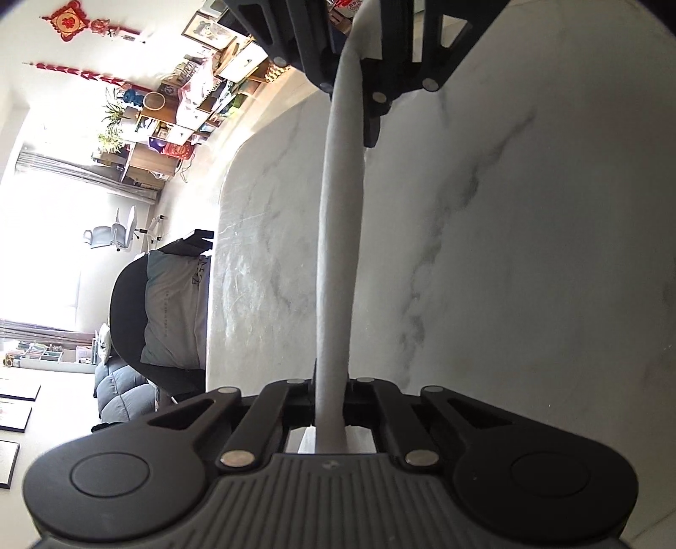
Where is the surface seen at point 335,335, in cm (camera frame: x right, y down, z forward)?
(0.2, 1.5, 10.5)

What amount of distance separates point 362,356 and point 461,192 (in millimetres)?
134

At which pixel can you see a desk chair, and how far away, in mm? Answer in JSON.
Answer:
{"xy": [118, 232], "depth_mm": 3450}

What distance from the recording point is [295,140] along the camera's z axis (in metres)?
0.33

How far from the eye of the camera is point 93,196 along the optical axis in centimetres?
349.8

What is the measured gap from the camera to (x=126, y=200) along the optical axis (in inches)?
153.09

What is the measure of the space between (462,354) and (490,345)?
19 millimetres

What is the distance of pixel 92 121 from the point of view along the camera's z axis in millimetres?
2463

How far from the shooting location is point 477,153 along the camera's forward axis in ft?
0.58

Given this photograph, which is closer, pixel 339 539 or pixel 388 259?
pixel 339 539

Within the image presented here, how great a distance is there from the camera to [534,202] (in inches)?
5.89

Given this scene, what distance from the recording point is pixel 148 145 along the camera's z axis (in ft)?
10.30

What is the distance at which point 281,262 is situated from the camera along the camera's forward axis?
1.038 ft

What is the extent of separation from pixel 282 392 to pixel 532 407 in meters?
0.14

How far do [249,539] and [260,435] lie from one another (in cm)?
3.2

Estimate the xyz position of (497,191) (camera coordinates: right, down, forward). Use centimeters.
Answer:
(10.2, -6.1, 16.7)

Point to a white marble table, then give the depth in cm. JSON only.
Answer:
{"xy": [528, 254], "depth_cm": 15.2}

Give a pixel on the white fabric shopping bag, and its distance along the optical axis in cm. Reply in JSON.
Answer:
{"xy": [338, 237], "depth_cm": 10.9}

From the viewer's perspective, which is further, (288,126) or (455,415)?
(288,126)

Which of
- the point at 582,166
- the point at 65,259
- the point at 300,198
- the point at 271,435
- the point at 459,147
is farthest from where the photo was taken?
the point at 65,259
